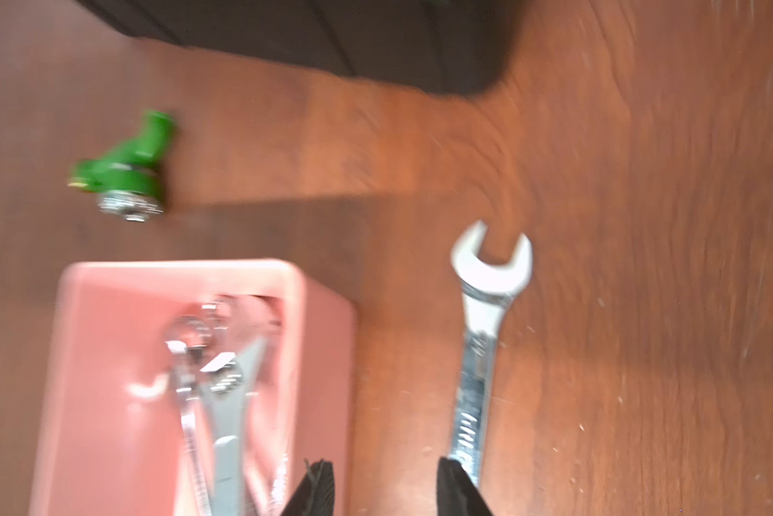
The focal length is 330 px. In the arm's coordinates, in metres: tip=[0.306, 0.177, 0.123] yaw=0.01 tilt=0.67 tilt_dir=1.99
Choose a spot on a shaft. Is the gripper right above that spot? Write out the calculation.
Shaft: pixel (477, 369)
Where the gripper would land: (449, 412)
Gap right in the image ≈ 0.017 m
Gap up in the image ≈ 0.024 m
Image right, in the arm's axes = (cos(yaw), sin(yaw)) = (cos(0.01), sin(0.01)) = (1.000, 0.010)
Image up, in the arm's axes = (-sin(yaw), cos(yaw)) = (-0.010, 1.000)
Move = gap right × image right + gap up × image up = 0.017 × (1.000, 0.010) + 0.024 × (-0.010, 1.000) = (0.017, 0.024) m
Target = tip + move = (0.306, 0.177) + (0.017, 0.024) = (0.323, 0.201) m
Length of the move = √(0.017² + 0.024²) = 0.029 m
Lined up (within 0.02 m)? 0.029 ≥ 0.02, so no
